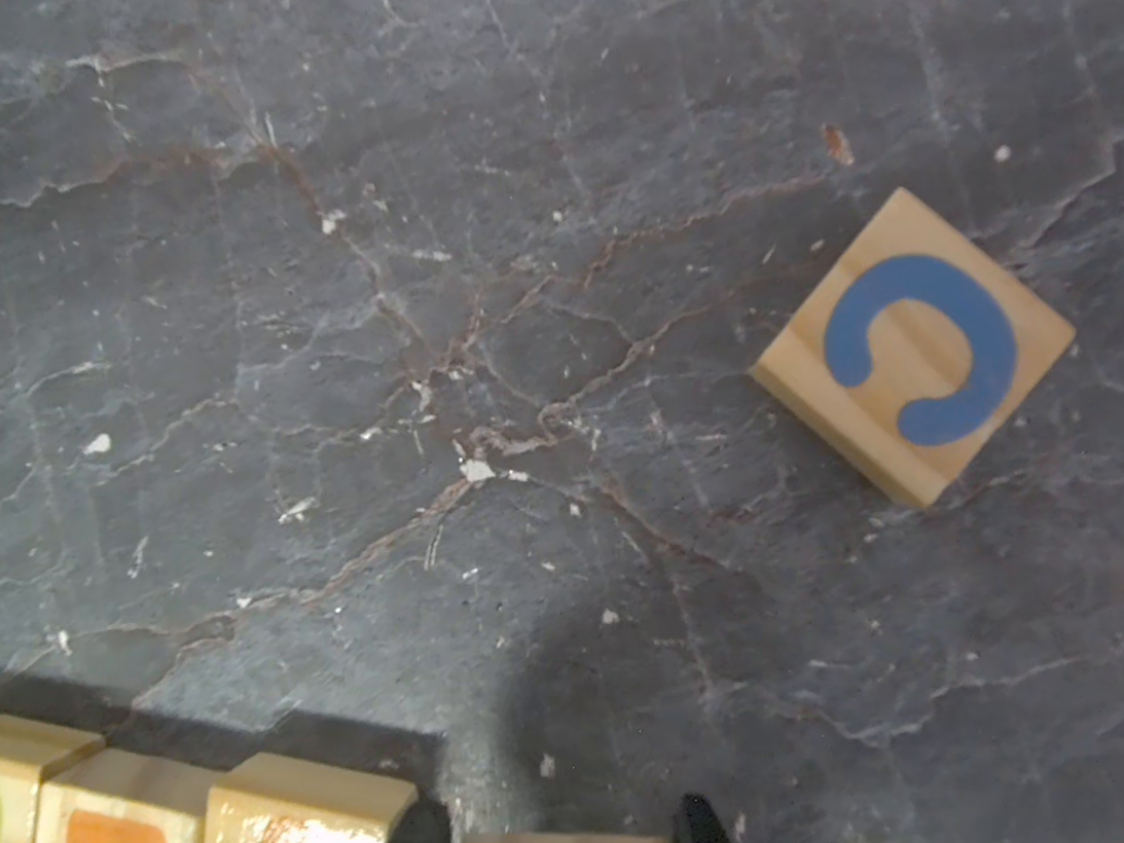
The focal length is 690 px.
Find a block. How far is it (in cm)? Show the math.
Position in the image: (920, 340)
Endpoints: (824, 279), (998, 425)
Apparent size = √((998 − 824)² + (425 − 279)²) = 227 px
Actual size ≈ 3.0 cm
Depth = focal length × actual size / apparent size = 690 × 3.0 / 227 = 9.1 cm
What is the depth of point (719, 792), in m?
0.113
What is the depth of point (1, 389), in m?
0.132
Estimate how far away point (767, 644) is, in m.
0.112
